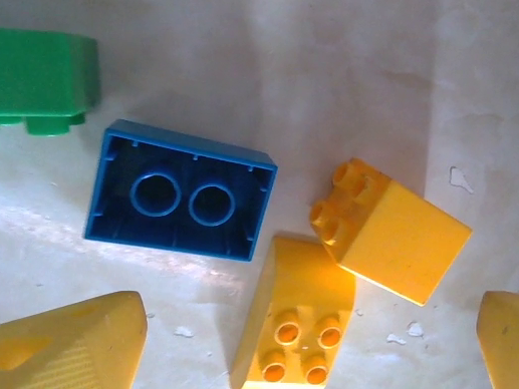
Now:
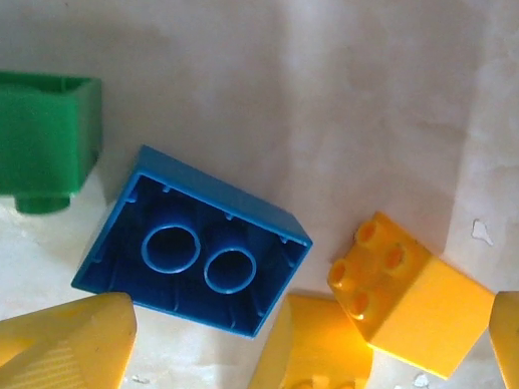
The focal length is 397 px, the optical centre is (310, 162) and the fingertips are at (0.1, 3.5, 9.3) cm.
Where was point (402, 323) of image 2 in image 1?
[368, 244]
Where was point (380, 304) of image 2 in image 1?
[349, 229]
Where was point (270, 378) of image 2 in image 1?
[260, 310]
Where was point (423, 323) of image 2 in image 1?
[390, 246]
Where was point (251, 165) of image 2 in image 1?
[230, 115]
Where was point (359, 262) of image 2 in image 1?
[335, 201]
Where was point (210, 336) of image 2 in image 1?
[206, 275]
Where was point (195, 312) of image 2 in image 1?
[192, 245]
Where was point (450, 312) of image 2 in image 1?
[416, 236]
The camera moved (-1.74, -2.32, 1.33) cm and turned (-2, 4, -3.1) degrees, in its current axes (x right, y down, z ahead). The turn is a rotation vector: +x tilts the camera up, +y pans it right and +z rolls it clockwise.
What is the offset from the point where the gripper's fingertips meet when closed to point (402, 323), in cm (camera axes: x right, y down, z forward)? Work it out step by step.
In image 1: (368, 244)
Lens distortion: small
Corrected for the turn = (368, 244) rotated by (2, -4, 3.1) degrees = (336, 231)
Disparity in y = 231 - 323 = -92 px
Pixels from centre = 231 - 162 = 69 px
Depth = (focal length × move down - pixels from centre × move ahead) / disparity = (397 × (-2.32) - 69 × 1.33) / (-92) = (-921.04 - 91.77) / (-92) = -1012.81 / (-92) = 11.0 cm
Right of the camera = (x - centre x) × depth / focal length = (402 - 310) × 11.0 / 397 = 2.5 cm
Down from the camera = (y - centre y) × depth / focal length = (323 - 162) × 11.0 / 397 = 4.5 cm
Offset = (right, down, depth) - fingertips = (2.5, 4.5, 11.0) - (0.1, 3.5, 9.3) = (2.4, 1.0, 1.7) cm
If I closed now, would that point be between the fingertips? maybe
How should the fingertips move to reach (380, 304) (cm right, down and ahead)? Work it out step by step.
In image 1: (349, 229)
Lens distortion: small
Corrected for the turn = (349, 229) rotated by (2, -4, 3.1) degrees = (318, 216)
Disparity in y = 216 - 304 = -88 px
Pixels from centre = 216 - 162 = 54 px
Depth = (focal length × move down - pixels from centre × move ahead) / disparity = (397 × (-2.32) - 54 × 1.33) / (-88) = (-921.04 - 71.82) / (-88) = -992.86 / (-88) = 11.3 cm
Right of the camera = (x - centre x) × depth / focal length = (380 - 310) × 11.3 / 397 = 2.0 cm
Down from the camera = (y - centre y) × depth / focal length = (304 - 162) × 11.3 / 397 = 4.0 cm
Offset = (right, down, depth) - fingertips = (2.0, 4.0, 11.3) - (0.1, 3.5, 9.3) = (1.9, 0.5, 2.0) cm
If I closed now, would that point be between the fingertips? no
